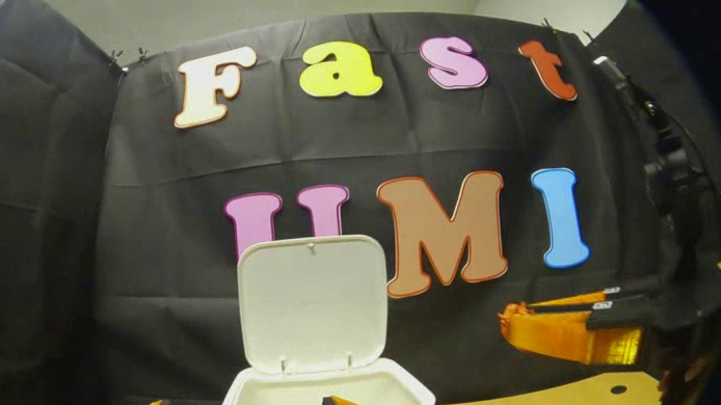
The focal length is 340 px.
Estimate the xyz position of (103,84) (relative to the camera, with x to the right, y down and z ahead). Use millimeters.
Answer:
(-783, -494, 780)

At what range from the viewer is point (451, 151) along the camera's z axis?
85.4 centimetres

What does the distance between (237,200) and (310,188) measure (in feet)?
0.651

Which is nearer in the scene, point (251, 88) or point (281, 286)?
point (281, 286)

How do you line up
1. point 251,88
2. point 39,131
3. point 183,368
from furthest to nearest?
point 251,88 > point 183,368 > point 39,131

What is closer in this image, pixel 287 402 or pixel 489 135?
pixel 287 402

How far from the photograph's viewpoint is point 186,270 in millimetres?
776

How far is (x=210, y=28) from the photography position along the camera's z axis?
4.160 ft

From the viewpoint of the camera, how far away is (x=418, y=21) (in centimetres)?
97.6

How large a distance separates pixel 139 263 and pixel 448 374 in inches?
36.58

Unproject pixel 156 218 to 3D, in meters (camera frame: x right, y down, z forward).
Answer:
(-0.567, 0.041, 0.793)

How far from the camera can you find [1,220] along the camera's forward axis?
0.351 meters

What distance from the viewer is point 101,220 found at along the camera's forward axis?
2.419 ft

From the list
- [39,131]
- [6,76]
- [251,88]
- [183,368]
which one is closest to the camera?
[6,76]

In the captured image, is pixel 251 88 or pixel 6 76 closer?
pixel 6 76

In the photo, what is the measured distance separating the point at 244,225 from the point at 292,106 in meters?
0.409

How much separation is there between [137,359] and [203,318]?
25.7 cm

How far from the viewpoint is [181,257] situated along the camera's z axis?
783 millimetres

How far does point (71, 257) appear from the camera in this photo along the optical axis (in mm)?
577

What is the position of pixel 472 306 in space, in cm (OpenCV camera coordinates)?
(30.5, 27.9, 77.8)

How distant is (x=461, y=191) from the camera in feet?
2.701

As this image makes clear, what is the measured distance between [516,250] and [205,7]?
1778mm

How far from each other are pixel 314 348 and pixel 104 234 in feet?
2.503
